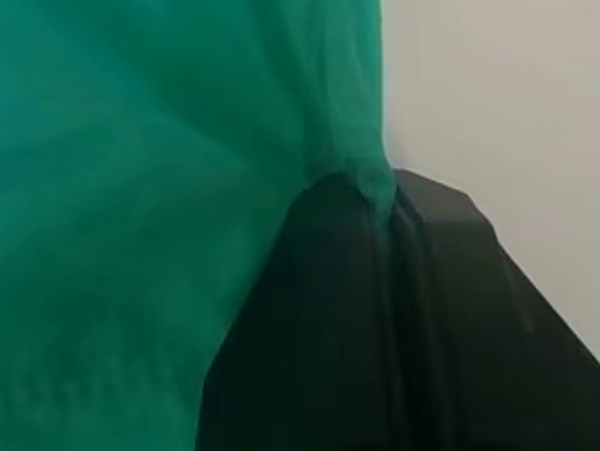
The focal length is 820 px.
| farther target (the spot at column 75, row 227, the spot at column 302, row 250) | The spot at column 75, row 227. |
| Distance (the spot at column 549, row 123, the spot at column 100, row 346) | 6.1 cm. |
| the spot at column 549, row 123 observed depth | 10.2 cm. |
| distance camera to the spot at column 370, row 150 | 8.9 cm. |
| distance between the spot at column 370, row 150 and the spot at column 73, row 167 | 3.6 cm. |
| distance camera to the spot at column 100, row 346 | 10.0 cm. |
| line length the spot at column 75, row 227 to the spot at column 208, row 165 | 1.8 cm. |
